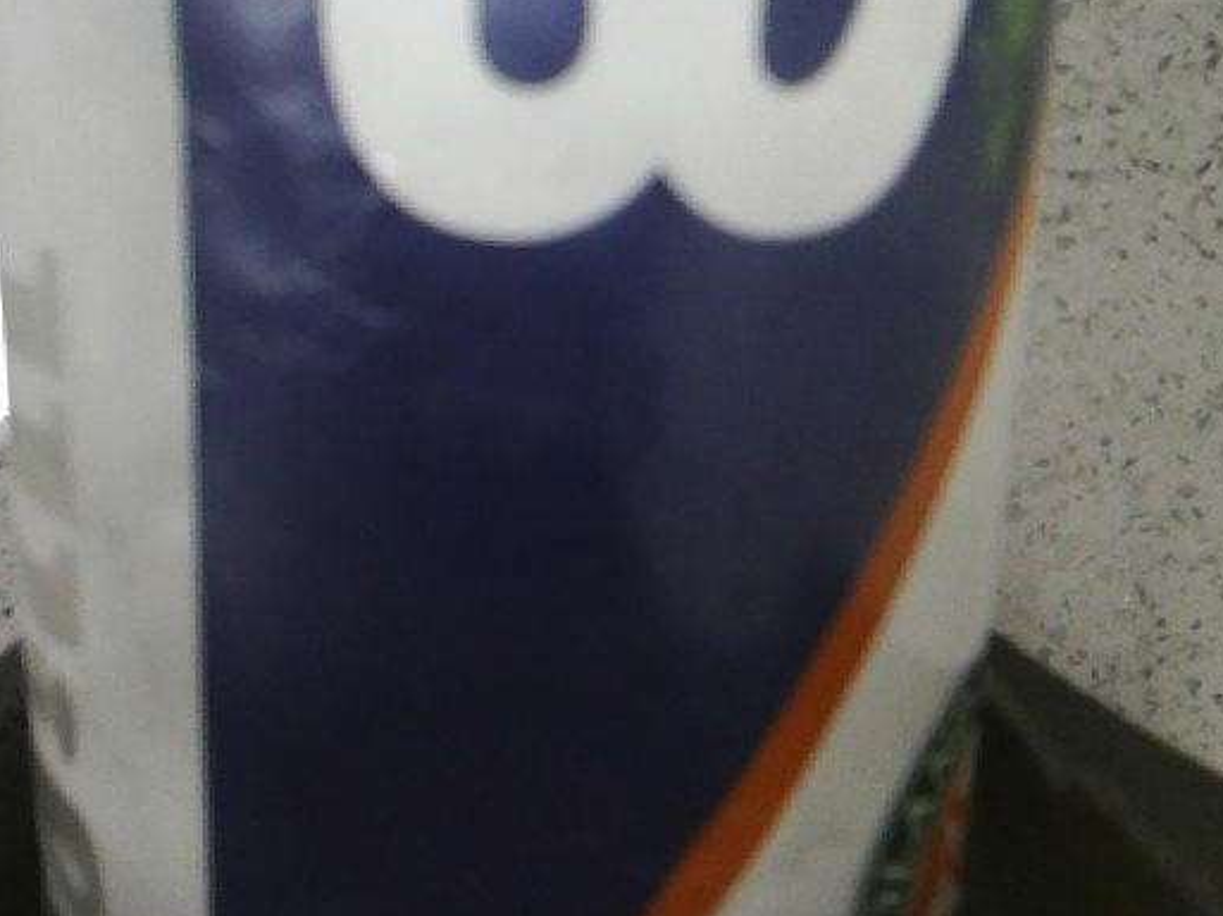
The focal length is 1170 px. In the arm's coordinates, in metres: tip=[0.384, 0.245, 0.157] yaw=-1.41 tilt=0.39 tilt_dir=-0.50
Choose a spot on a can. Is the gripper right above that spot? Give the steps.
Can: pixel (513, 182)
Where the gripper would land: (496, 662)
Error right in the image: about -0.012 m
Error up in the image: about 0.043 m
Image right, in the arm's axes = (cos(yaw), sin(yaw)) = (cos(-1.41), sin(-1.41)) = (0.160, -0.987)
Image up, in the arm's axes = (-sin(yaw), cos(yaw)) = (0.987, 0.160)
Move = error right * image right + error up * image up = -0.012 * (0.160, -0.987) + 0.043 * (0.987, 0.160) = (0.041, 0.019) m
New position = tip + move = (0.384, 0.245) + (0.041, 0.019) = (0.425, 0.264) m
Distance to move = sqrt(0.041^2 + 0.019^2) = 0.045 m
Lined up (within 0.02 m)? 0.045 >= 0.02, so no
